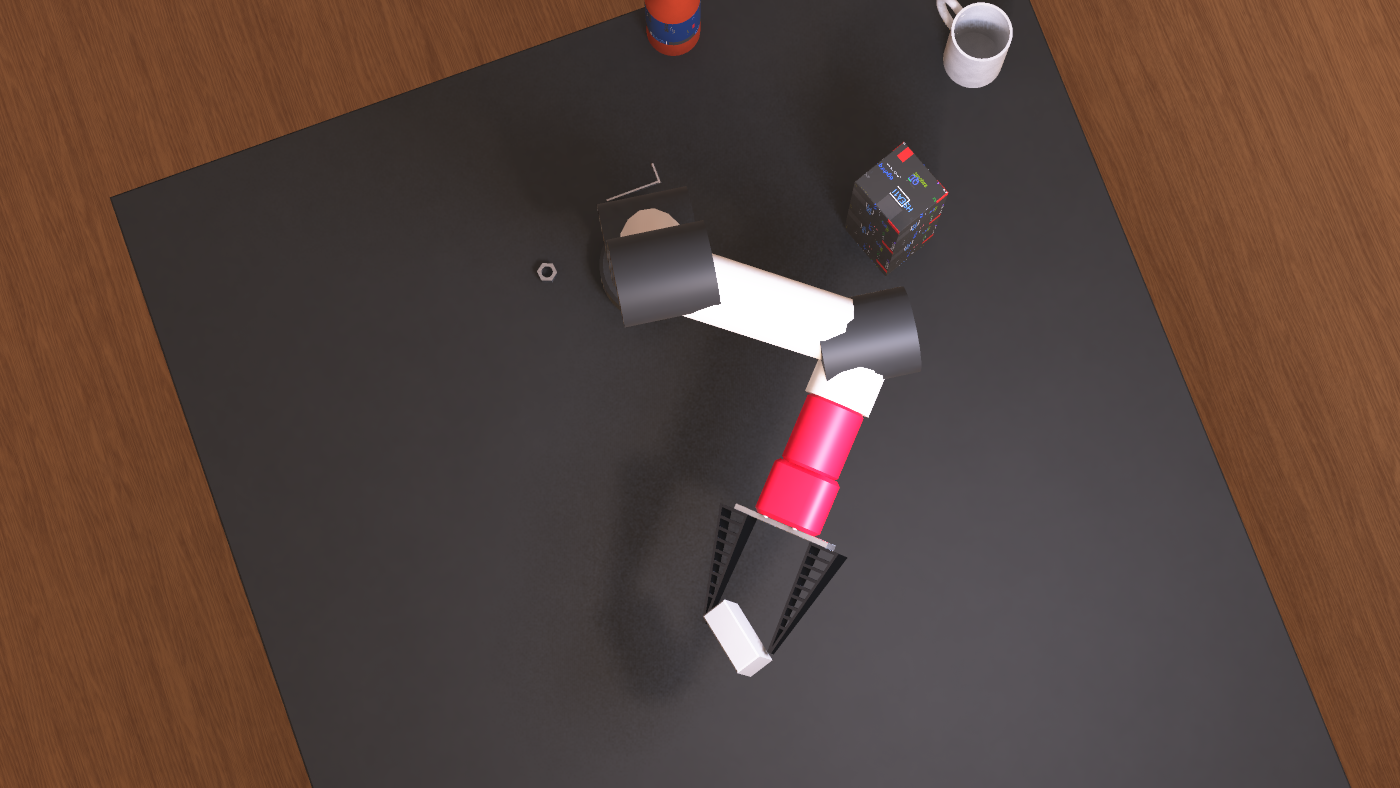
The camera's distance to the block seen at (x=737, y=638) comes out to 264 centimeters.
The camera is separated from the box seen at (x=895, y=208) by 276 centimeters.
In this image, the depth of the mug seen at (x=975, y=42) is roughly 301 centimeters.
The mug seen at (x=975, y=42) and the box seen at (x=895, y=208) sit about 33 centimeters from each other.
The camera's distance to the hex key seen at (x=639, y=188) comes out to 298 centimeters.
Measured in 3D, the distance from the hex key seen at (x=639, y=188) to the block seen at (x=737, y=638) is 59 centimeters.
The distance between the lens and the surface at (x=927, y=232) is 291 centimeters.
